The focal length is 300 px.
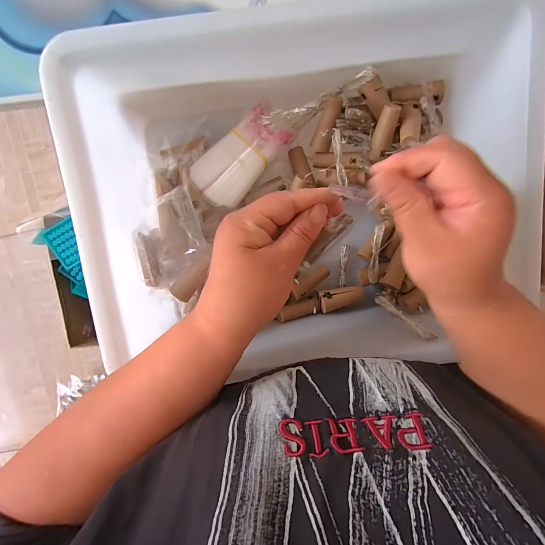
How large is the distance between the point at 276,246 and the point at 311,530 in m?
0.15

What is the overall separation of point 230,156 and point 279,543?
29.3 cm

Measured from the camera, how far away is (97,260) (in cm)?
25.2

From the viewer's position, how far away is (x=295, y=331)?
0.32 metres

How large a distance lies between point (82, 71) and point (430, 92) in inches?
12.04

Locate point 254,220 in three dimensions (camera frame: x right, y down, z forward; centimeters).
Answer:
(-1.2, -3.4, 19.8)

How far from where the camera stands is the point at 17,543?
0.17 meters

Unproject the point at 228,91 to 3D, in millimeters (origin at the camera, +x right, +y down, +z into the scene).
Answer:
(-52, -210, 350)

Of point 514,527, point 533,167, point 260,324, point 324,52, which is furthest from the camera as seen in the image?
point 324,52

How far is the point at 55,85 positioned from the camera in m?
0.23

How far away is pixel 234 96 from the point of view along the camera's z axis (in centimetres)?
35.5

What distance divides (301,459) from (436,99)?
33.7cm

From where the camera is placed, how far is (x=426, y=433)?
6.84 inches

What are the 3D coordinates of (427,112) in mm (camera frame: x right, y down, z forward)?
(152, -156, 295)

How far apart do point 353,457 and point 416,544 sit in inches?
1.67

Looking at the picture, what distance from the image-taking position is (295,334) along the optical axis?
30.9cm

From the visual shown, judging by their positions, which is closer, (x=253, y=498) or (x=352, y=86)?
(x=253, y=498)

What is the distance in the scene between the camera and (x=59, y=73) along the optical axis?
0.741 ft

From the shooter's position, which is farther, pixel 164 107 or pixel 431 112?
pixel 164 107

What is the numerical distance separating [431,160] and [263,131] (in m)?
0.20

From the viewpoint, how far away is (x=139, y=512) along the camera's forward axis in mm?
164

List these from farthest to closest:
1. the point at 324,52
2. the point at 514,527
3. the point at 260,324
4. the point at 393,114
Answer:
the point at 324,52 → the point at 393,114 → the point at 260,324 → the point at 514,527

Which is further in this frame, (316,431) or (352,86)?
(352,86)
